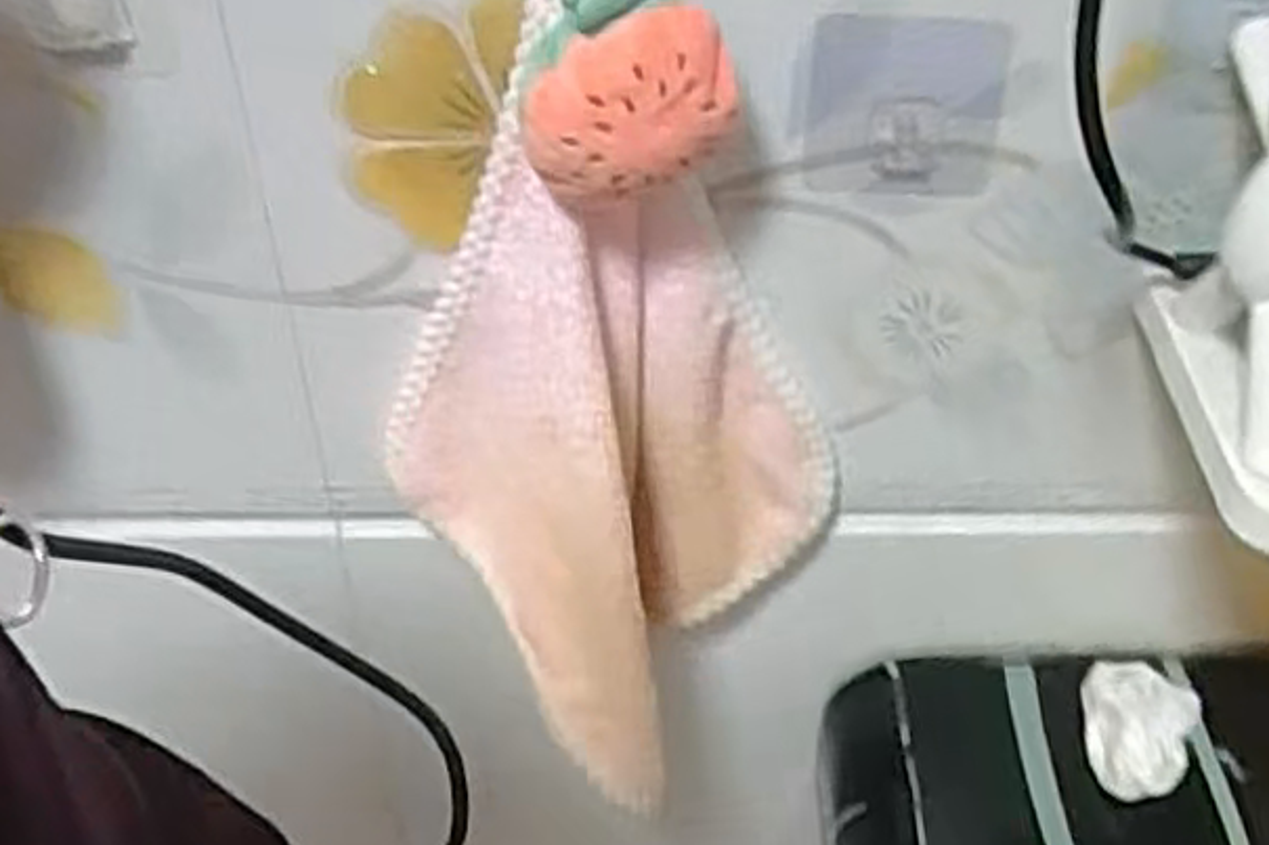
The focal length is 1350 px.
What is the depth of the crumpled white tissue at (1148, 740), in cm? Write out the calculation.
Opposite edges: (1138, 660), (1138, 802)
Physical size: about 6.4 cm
Size in the image = 802 - 660 = 142 px
Distance from the camera = focal length * physical size / size in the image = 1350 * 6.4 / 142 = 60.8 cm
